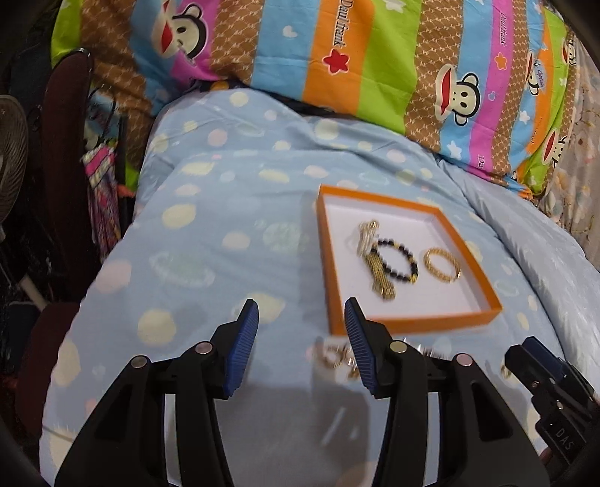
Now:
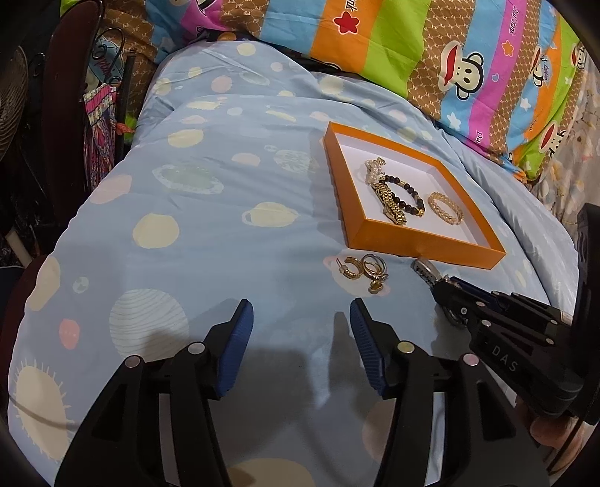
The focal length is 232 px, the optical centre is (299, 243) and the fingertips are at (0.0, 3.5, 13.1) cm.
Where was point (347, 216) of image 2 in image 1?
[332, 300]
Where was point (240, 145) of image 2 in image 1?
[230, 224]
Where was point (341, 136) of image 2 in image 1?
[333, 199]
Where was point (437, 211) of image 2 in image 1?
[432, 271]
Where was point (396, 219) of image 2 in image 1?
[384, 294]
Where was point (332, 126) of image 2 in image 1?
[323, 189]
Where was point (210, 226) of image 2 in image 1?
[203, 323]
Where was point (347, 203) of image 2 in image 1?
[333, 285]
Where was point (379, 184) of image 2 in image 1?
[370, 254]
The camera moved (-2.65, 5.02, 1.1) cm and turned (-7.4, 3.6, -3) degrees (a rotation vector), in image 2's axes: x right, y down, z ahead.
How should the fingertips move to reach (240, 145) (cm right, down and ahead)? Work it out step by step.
Match in image 1: (230, 224)
Lens distortion: too large to triangulate
Depth ≈ 24.0 cm
Right of the camera ≈ -6.8 cm
Down from the camera ≈ -11.1 cm
Offset = (right, down, depth) - fingertips = (-6.8, -11.1, 24.0) - (0.0, 3.5, 13.1) = (-6.8, -14.6, 10.9) cm
Between the fingers? no
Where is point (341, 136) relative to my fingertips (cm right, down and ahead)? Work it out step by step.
Match in image 1: (333, 199)
Lens distortion: too large to triangulate
Depth ≈ 30.2 cm
Right of the camera ≈ 5.9 cm
Down from the camera ≈ -15.2 cm
Offset = (right, down, depth) - fingertips = (5.9, -15.2, 30.2) - (0.0, 3.5, 13.1) = (5.9, -18.7, 17.1) cm
Between the fingers? no
